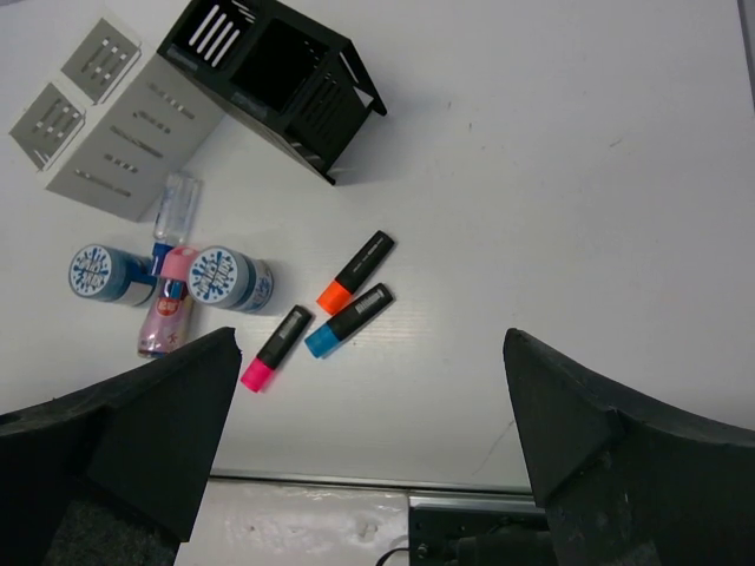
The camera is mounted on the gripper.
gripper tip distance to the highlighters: 13.6 in
